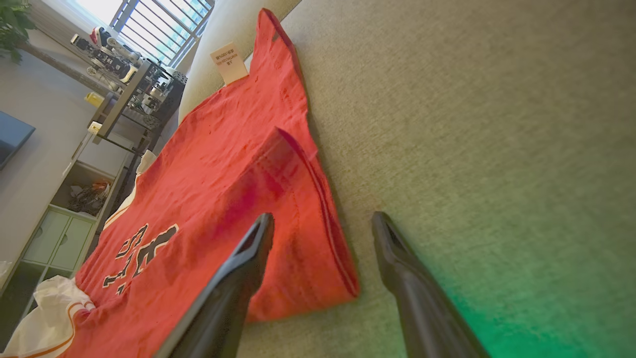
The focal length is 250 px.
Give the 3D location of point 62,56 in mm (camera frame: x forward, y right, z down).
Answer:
(2461, -2698, -1287)

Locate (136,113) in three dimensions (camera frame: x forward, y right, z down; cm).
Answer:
(230.4, -171.9, -61.6)

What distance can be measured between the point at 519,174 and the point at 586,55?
0.043 metres

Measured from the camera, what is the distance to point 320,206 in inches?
4.29

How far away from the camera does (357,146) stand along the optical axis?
0.120 m

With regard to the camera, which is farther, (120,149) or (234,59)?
(120,149)

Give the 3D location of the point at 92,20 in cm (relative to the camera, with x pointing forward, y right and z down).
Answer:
(266.8, -257.8, -180.9)

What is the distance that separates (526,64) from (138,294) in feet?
0.829

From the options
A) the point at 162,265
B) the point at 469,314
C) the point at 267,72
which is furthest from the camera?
the point at 267,72

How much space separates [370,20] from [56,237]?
8.113 ft

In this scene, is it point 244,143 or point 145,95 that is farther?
point 145,95

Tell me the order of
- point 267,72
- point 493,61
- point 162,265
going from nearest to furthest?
point 493,61 → point 162,265 → point 267,72

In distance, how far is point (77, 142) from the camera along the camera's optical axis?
2.310m

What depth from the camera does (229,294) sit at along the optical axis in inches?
2.74

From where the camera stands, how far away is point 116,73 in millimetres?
2227

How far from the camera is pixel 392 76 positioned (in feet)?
0.402

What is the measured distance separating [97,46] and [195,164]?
2.942 m

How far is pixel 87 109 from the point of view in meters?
2.536

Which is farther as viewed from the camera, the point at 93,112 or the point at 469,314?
the point at 93,112

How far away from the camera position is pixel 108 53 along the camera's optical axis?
2171 millimetres

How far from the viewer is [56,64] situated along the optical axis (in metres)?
2.401

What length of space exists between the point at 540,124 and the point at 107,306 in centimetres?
29.6

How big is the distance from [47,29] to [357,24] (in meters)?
4.096
